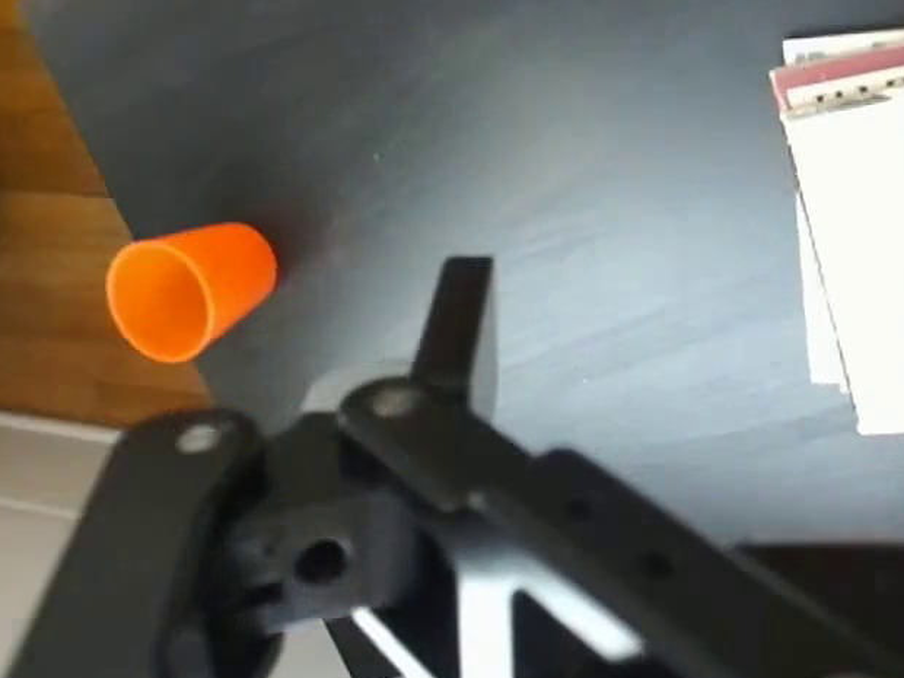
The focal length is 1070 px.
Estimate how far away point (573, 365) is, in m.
0.666
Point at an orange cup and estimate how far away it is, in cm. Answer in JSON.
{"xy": [185, 279], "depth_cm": 69.8}
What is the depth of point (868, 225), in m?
0.551
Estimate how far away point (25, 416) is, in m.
1.479
